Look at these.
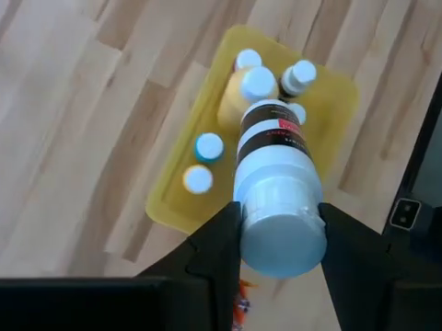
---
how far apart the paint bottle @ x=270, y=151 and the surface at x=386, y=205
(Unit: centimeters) 40.8 centimetres
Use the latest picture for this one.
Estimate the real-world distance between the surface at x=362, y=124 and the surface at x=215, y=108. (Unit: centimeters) 22.7 centimetres
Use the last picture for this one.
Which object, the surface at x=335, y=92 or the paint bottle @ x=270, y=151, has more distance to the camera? the surface at x=335, y=92
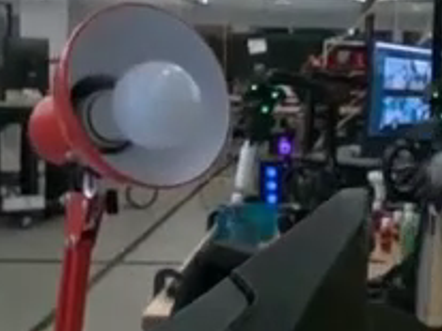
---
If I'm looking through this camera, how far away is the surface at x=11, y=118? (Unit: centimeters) 563.2 centimetres
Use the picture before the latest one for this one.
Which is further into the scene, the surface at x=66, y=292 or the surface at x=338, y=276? the surface at x=338, y=276
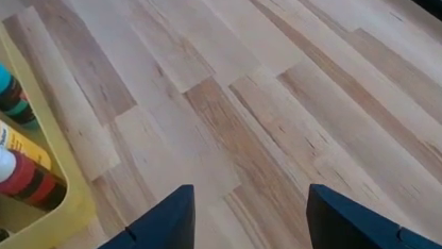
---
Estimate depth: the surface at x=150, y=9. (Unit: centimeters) 43.2 centimetres
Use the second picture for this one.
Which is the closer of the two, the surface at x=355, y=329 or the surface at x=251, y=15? the surface at x=355, y=329
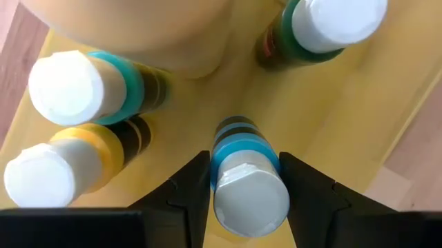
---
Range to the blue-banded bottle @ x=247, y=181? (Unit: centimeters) 7.3 centimetres
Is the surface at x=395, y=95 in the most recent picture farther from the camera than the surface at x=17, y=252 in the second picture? no
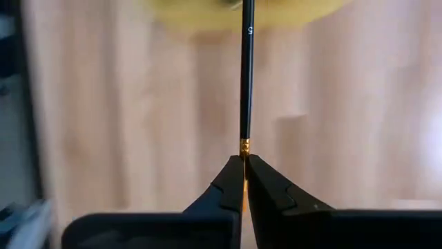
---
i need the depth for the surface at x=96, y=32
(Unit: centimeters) 25.3 centimetres
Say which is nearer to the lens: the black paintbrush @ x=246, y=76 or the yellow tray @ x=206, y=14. the black paintbrush
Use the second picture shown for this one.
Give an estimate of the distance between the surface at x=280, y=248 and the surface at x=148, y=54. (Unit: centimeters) 39.7 centimetres
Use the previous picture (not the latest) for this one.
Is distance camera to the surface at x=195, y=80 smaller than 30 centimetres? yes
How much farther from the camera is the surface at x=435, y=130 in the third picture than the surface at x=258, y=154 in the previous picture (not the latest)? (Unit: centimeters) 22.4 centimetres
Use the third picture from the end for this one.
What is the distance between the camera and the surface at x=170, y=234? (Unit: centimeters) 7.1 centimetres
